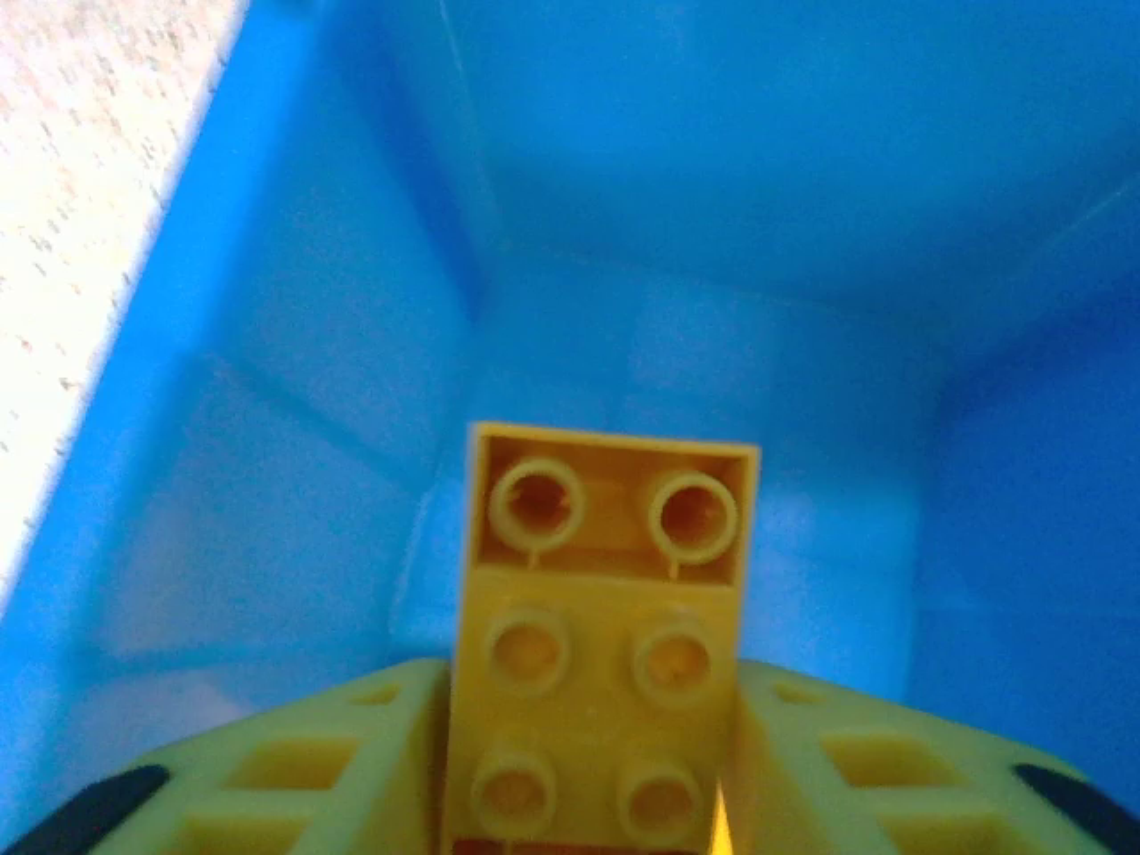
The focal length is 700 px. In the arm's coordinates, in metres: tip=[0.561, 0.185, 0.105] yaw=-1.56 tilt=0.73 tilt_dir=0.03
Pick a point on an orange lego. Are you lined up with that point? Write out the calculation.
Orange lego: pixel (606, 608)
Going straight down, the gripper lands at: (583, 693)
Error right in the image ≈ 0.003 m
Error up in the image ≈ 0.010 m
Image right, in the arm's axes = (cos(yaw), sin(yaw)) = (cos(-1.56), sin(-1.56)) = (0.011, -1.000)
Image up, in the arm's axes = (-sin(yaw), cos(yaw)) = (1.000, 0.011)
Move = error right × image right + error up × image up = 0.003 × (0.011, -1.000) + 0.010 × (1.000, 0.011) = (0.010, -0.003) m
Target = tip + move = (0.561, 0.185) + (0.010, -0.003) = (0.571, 0.182) m
Length of the move = √(0.010² + (-0.003)²) = 0.010 m
Lined up (within 0.02 m)? 0.010 < 0.02, so yes
